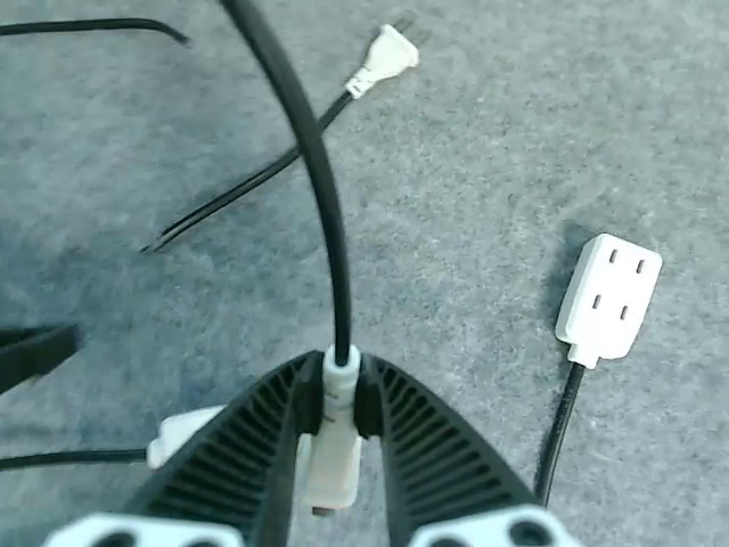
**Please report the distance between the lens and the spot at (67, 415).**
Approx. 9.2 inches

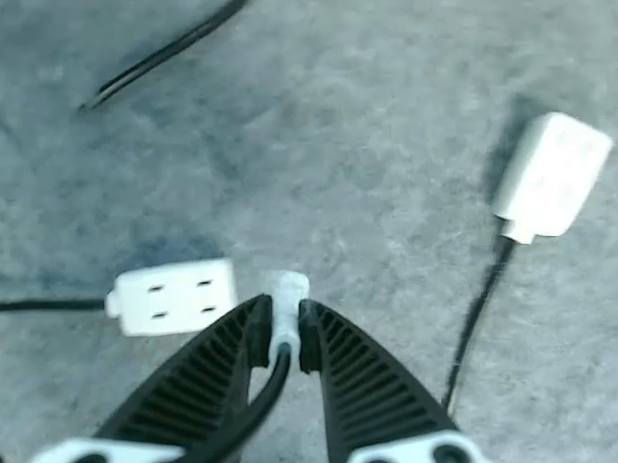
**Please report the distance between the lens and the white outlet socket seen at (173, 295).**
Approx. 7.8 inches

